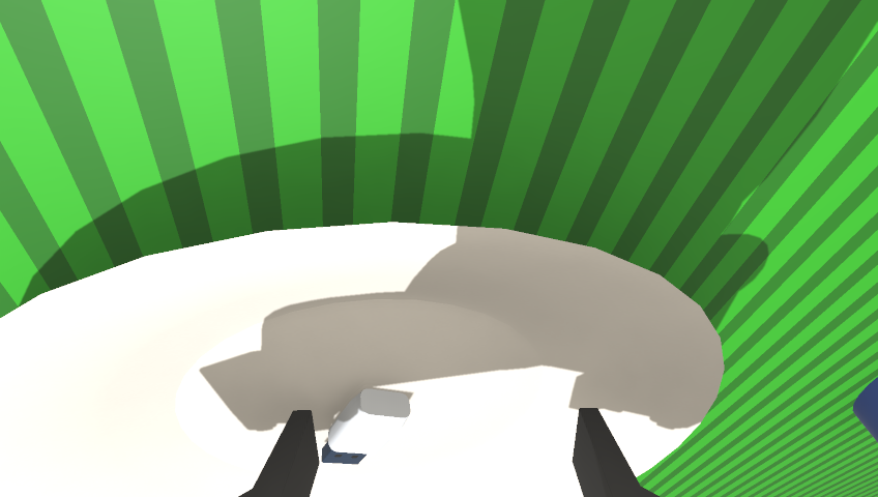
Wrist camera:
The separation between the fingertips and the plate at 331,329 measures 4.8 centimeters.
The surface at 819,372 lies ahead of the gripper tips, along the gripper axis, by 4.7 centimeters.
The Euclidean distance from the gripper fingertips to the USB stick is 2.2 centimeters.
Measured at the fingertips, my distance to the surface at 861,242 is 12.2 centimeters.
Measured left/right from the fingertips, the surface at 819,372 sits 14.3 centimeters right.
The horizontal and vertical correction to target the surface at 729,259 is 7.2 centimeters right and 5.0 centimeters up.
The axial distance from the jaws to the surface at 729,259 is 0.9 centimeters.
